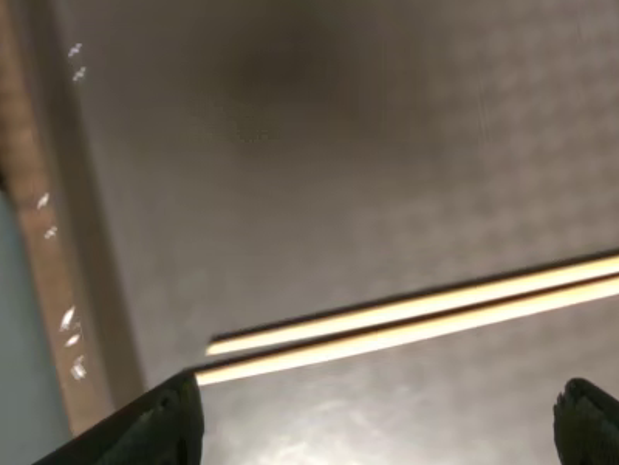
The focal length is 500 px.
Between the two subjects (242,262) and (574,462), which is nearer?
(574,462)

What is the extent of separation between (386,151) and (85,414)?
0.177 m

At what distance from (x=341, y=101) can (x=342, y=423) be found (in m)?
0.150

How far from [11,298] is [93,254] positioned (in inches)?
1.31

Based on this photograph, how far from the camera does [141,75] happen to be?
235 mm

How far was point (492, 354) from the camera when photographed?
23.7 centimetres

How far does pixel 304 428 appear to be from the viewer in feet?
0.768

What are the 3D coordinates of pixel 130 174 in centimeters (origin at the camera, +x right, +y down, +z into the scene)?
(-7.7, -2.6, 23.4)

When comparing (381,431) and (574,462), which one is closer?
(574,462)

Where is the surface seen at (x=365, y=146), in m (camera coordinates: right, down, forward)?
(0.027, -0.041, 0.237)

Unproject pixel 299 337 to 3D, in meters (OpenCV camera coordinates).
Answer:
(-0.004, 0.048, 0.235)

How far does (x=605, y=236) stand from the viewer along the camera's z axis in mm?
239

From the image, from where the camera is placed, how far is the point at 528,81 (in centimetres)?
23.9

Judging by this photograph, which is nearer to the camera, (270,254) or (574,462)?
(574,462)

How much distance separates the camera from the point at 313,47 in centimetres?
23.7

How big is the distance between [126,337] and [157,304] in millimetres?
19

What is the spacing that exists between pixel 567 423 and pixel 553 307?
6.56 inches

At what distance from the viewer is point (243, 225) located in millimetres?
235

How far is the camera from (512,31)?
0.787ft

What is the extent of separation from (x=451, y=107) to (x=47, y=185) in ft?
0.608

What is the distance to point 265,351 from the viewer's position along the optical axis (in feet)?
0.768
